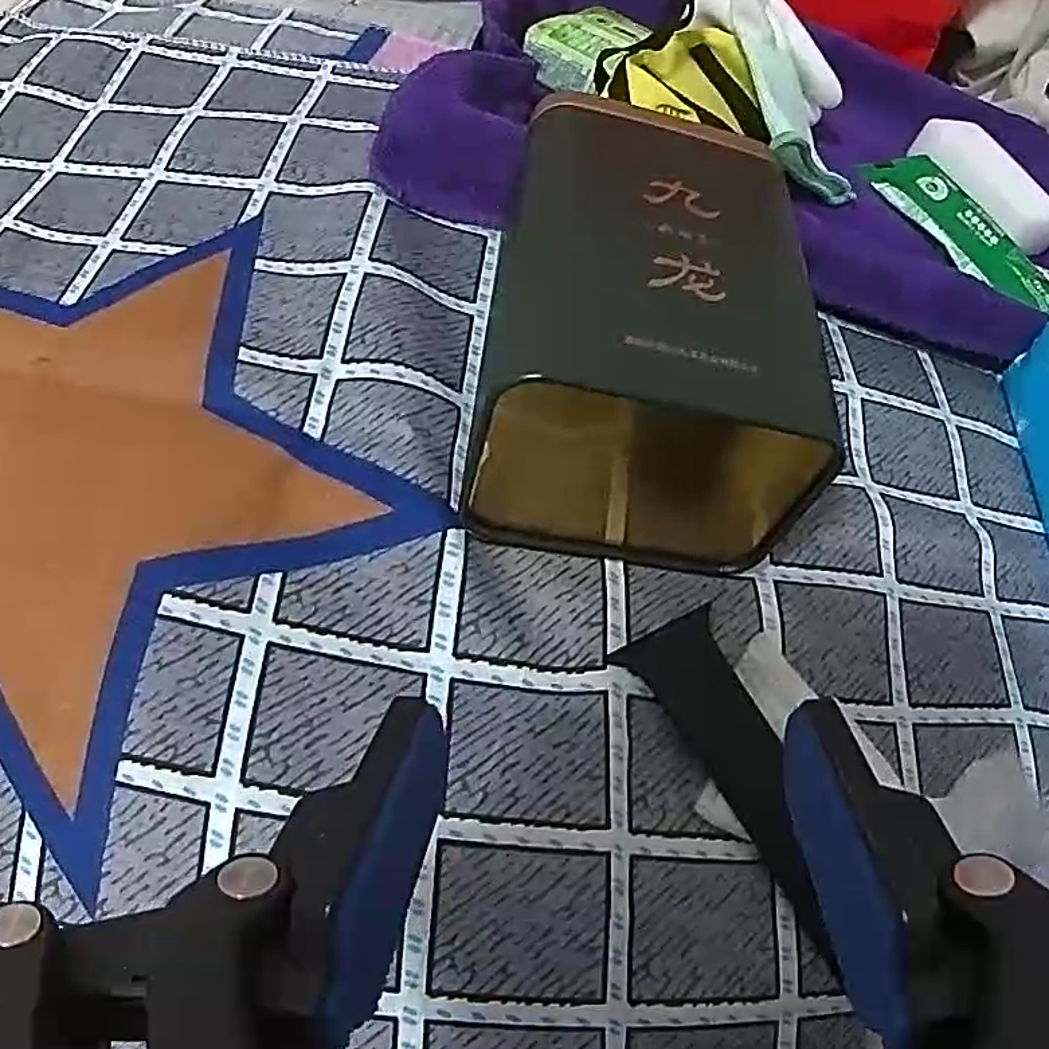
### Which way, left or right, should the orange star be dragged across the image to reach the dark green tin near <656, 329>?
Right.

### Is a finger opening of 200 millimeters wide enough for the dark green tin near <656, 329>?
Yes.

